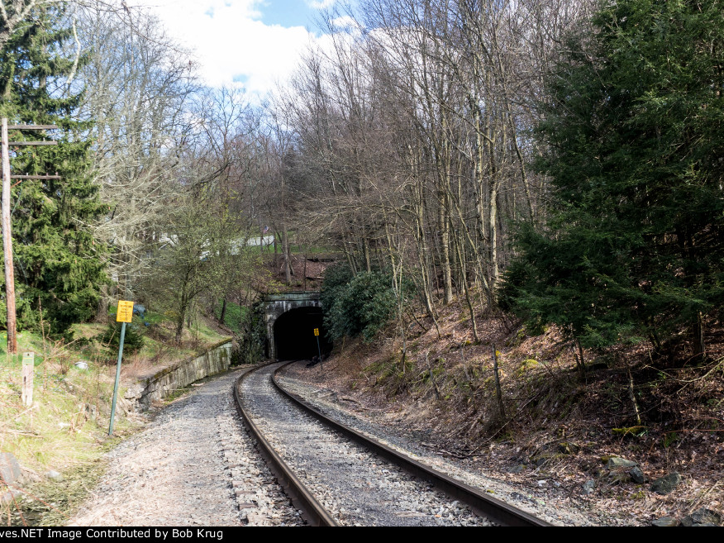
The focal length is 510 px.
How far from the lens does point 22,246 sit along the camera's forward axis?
15.4 metres

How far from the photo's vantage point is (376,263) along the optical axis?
2445cm

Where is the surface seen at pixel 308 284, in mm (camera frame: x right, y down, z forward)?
(-4572, 1128, 42959)

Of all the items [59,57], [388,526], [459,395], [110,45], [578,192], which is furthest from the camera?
[110,45]

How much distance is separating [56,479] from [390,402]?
27.6 feet

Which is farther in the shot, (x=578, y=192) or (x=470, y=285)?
(x=470, y=285)

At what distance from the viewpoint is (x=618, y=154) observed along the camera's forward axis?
649 cm

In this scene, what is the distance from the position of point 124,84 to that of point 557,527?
25.0 m

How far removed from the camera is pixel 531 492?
593 centimetres

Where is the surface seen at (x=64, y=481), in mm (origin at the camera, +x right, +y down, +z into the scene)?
(-4280, 3015, 7078)

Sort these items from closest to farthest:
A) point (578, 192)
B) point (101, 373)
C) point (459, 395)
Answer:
point (578, 192) < point (459, 395) < point (101, 373)

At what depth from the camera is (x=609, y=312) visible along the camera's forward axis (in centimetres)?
635

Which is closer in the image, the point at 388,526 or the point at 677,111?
the point at 388,526

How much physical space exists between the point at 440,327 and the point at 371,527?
38.8 feet

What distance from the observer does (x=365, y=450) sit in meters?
7.78

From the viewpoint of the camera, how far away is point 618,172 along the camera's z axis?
674 centimetres

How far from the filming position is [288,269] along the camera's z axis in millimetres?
43126

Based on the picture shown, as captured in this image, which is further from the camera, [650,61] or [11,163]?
[11,163]

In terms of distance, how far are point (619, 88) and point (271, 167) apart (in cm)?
3874

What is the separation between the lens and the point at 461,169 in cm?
1815

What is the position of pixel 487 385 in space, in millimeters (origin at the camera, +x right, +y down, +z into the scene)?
(2488, 2276, 10228)

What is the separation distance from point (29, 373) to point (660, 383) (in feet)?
34.1

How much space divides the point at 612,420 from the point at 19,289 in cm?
1630
